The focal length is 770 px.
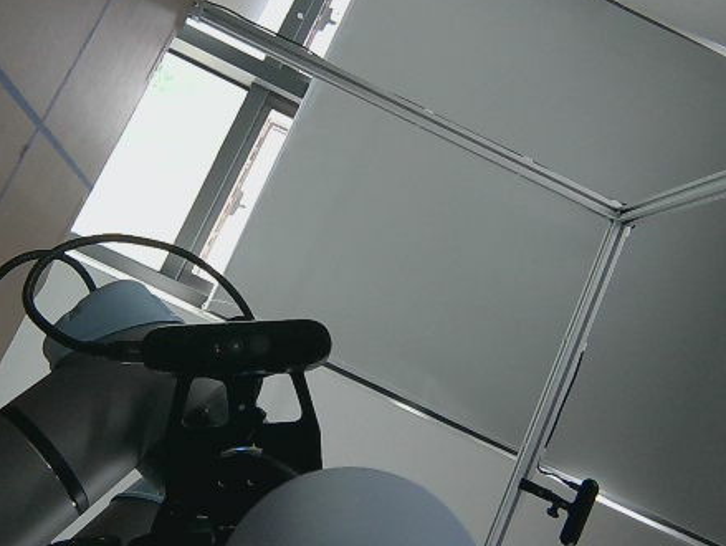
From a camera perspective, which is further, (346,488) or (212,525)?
(212,525)

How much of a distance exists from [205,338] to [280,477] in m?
0.07

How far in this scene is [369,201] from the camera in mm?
2664

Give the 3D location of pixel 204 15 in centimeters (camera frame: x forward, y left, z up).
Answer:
(138.1, 29.2, 47.3)

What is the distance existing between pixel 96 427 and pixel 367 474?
0.24 m

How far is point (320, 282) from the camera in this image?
2629 mm

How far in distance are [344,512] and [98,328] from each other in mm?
299

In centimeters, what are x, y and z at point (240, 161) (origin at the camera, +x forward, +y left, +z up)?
(279.8, 45.1, 41.2)

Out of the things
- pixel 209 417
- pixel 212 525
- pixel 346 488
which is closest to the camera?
pixel 346 488

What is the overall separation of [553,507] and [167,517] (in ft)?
3.81

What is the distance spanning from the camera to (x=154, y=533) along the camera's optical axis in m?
0.32

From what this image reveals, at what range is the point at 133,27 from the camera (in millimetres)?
1110

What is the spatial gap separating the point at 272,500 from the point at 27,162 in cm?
81.8

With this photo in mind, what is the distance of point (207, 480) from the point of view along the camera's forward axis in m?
0.36

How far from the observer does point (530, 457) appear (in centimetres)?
140.6

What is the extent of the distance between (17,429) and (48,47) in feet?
1.83

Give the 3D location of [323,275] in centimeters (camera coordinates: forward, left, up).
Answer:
(263.1, 13.7, -0.8)

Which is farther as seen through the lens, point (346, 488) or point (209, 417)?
point (209, 417)

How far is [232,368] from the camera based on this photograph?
0.37 m

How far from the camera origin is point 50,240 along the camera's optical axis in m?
1.21

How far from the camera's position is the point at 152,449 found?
1.545ft

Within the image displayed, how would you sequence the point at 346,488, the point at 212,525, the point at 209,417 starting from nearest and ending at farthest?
the point at 346,488 → the point at 212,525 → the point at 209,417
